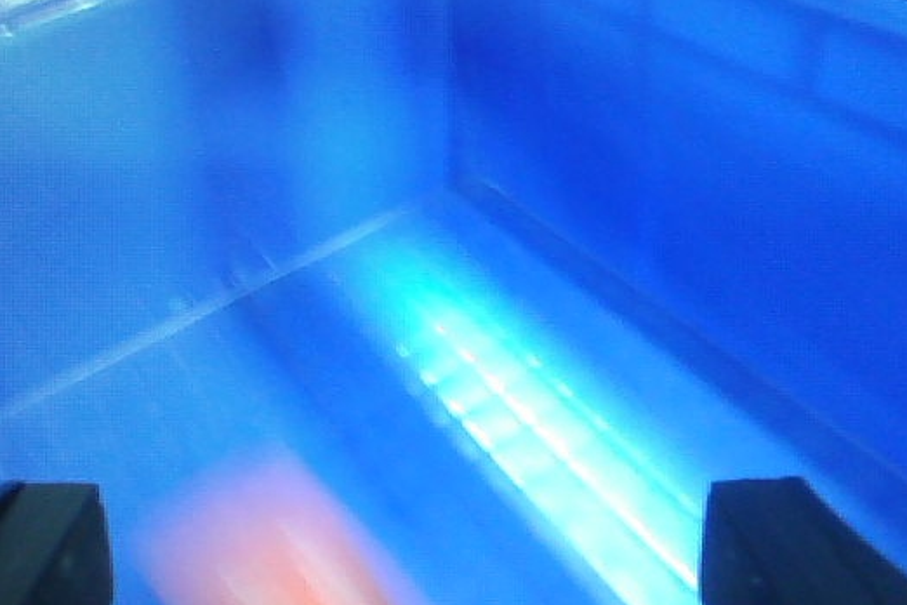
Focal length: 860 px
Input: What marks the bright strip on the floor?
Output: Shiny streaks running lengthwise
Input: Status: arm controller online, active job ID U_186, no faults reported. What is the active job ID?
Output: U_186
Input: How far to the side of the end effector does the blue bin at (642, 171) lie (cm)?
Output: right 10.6 cm
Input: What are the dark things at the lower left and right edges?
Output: Gripper fingers
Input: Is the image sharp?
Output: No, it is blurry, with a bright glare on the blue surface.
